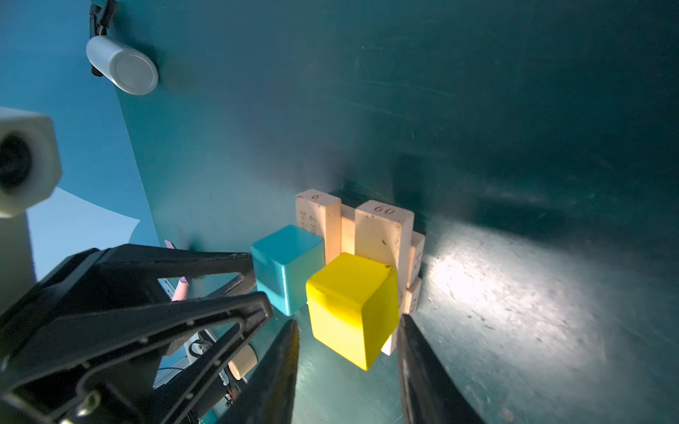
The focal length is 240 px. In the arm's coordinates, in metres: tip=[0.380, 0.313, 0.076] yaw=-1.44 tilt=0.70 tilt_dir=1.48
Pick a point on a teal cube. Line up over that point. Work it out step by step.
Teal cube: pixel (288, 255)
Where the gripper would land: (342, 327)
Gap right in the image ≈ -0.040 m
Gap up in the image ≈ 0.011 m
Image right, in the arm's axes = (cos(yaw), sin(yaw)) = (cos(-1.44), sin(-1.44)) = (0.130, -0.991)
Image up, in the arm's axes = (-sin(yaw), cos(yaw)) = (0.991, 0.130)
Move = gap right × image right + gap up × image up = -0.040 × (0.130, -0.991) + 0.011 × (0.991, 0.130) = (0.006, 0.041) m
New position = tip + move = (0.380, 0.313) + (0.006, 0.041) = (0.386, 0.354) m
Length of the move = √(0.006² + 0.041²) = 0.041 m
Lined up already (within 0.02 m)? 0.041 ≥ 0.02, so no
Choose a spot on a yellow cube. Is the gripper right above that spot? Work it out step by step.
Yellow cube: pixel (352, 290)
Where the gripper would land: (342, 327)
Gap right in the image ≈ 0.001 m
Gap up in the image ≈ 0.012 m
Image right, in the arm's axes = (cos(yaw), sin(yaw)) = (cos(-1.44), sin(-1.44)) = (0.130, -0.991)
Image up, in the arm's axes = (-sin(yaw), cos(yaw)) = (0.991, 0.130)
Move = gap right × image right + gap up × image up = 0.001 × (0.130, -0.991) + 0.012 × (0.991, 0.130) = (0.012, 0.001) m
New position = tip + move = (0.380, 0.313) + (0.012, 0.001) = (0.392, 0.314) m
Length of the move = √(0.012² + 0.001²) = 0.012 m
Lined up (within 0.02 m)? 0.012 < 0.02, so yes
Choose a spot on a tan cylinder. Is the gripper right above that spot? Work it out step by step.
Tan cylinder: pixel (244, 361)
Where the gripper would land: (342, 327)
Gap right in the image ≈ -0.214 m
Gap up in the image ≈ -0.238 m
Image right, in the arm's axes = (cos(yaw), sin(yaw)) = (cos(-1.44), sin(-1.44)) = (0.130, -0.991)
Image up, in the arm's axes = (-sin(yaw), cos(yaw)) = (0.991, 0.130)
Move = gap right × image right + gap up × image up = -0.214 × (0.130, -0.991) + (-0.238) × (0.991, 0.130) = (-0.264, 0.181) m
New position = tip + move = (0.380, 0.313) + (-0.264, 0.181) = (0.116, 0.494) m
Length of the move = √((-0.264)² + 0.181²) = 0.320 m
Lined up (within 0.02 m)? 0.320 ≥ 0.02, so no
